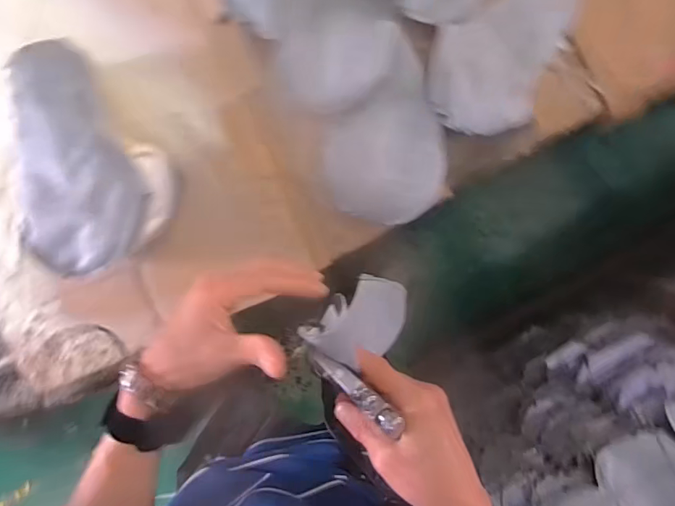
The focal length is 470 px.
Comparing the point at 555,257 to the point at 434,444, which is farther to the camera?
the point at 555,257

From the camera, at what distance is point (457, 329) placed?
4.475ft

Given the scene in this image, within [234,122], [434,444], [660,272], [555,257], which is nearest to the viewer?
[434,444]

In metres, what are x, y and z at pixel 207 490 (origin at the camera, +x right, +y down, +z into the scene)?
(-0.129, 0.236, 0.448)

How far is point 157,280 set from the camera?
2.182 ft

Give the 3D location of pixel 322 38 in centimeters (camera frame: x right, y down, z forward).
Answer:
(-2.0, -27.4, 61.6)

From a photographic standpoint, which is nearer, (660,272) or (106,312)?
(106,312)

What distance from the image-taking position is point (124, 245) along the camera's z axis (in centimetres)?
52.8

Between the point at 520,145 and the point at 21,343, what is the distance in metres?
0.81

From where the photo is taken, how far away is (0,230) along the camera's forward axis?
0.67 m

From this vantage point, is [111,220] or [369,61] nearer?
[111,220]

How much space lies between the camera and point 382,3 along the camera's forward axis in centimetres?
62.5

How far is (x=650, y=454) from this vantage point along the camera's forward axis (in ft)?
2.38

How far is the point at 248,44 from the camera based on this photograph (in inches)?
24.66

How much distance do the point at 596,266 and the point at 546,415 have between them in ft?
2.03

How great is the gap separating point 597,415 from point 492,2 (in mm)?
692

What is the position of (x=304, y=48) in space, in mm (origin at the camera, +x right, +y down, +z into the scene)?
(-44, -263, 620)

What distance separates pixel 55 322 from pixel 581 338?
103.5 cm

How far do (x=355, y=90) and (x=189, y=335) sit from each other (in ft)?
1.36

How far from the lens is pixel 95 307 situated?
0.70 meters

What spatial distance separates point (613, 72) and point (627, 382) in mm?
499

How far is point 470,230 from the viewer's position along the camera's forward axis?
1.43 m

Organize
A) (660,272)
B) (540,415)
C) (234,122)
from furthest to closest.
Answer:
(660,272), (540,415), (234,122)
